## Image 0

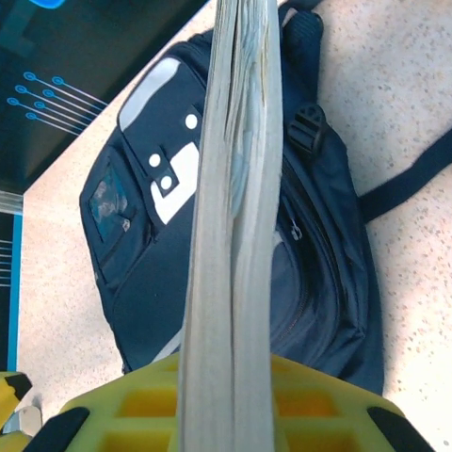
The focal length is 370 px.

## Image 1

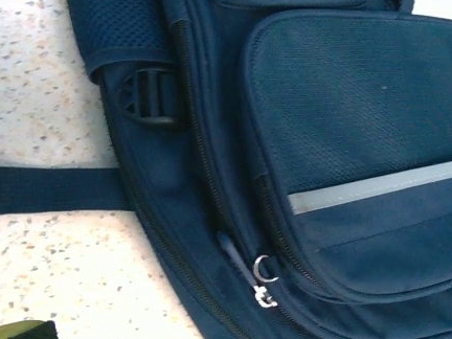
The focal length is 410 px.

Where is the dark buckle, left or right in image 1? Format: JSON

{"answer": "left"}

